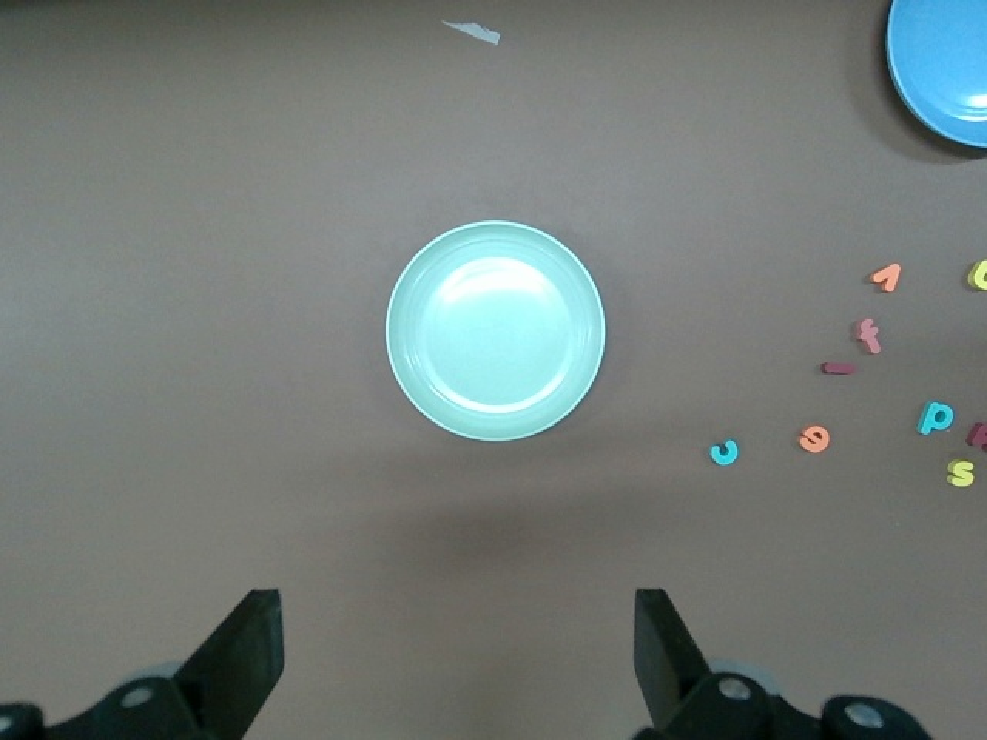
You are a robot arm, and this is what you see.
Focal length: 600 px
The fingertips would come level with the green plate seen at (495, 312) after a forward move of 396 millimetres.
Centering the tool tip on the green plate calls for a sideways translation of 7 millimetres right.
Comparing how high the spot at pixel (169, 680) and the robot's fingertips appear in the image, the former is lower.
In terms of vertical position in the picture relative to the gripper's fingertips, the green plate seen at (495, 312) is further up.
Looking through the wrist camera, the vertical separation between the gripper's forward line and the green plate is 87 millimetres up.
